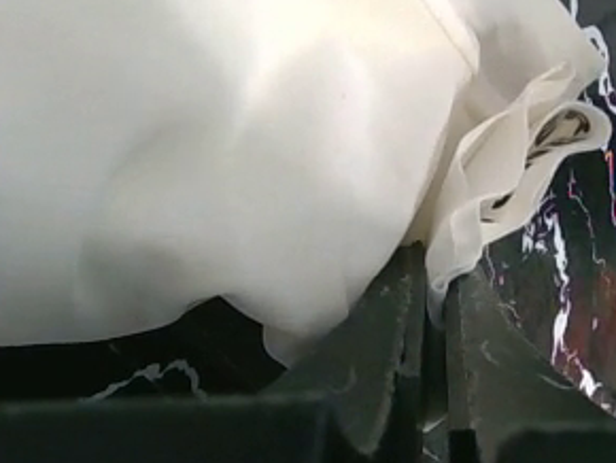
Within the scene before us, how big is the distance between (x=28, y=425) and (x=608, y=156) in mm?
229

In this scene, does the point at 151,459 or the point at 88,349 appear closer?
the point at 151,459

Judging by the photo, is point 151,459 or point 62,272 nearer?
point 151,459

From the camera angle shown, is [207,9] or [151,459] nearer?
[151,459]

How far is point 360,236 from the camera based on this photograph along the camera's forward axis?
12.9cm

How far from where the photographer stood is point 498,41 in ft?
0.491

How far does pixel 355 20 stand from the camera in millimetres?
126

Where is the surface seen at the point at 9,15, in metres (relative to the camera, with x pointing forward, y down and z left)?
(0.088, -0.022, 0.030)

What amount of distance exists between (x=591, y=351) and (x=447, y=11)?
0.507ft

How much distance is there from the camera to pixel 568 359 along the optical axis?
0.240 meters

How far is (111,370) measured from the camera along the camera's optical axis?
0.110 metres

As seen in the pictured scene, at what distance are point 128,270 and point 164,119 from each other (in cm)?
1.9

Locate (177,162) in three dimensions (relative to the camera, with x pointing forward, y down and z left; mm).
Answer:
(106, -9, 16)

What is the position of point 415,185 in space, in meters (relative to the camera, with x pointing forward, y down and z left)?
(0.131, -0.007, -0.017)

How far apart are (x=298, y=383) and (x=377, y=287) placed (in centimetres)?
3.7

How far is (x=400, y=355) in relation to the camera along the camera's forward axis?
96 mm

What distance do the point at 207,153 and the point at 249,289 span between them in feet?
0.069

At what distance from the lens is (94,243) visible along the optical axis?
0.100 metres

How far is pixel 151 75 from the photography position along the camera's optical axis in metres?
0.101

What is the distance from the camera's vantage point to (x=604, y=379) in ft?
0.889

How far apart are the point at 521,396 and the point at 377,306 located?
0.111ft
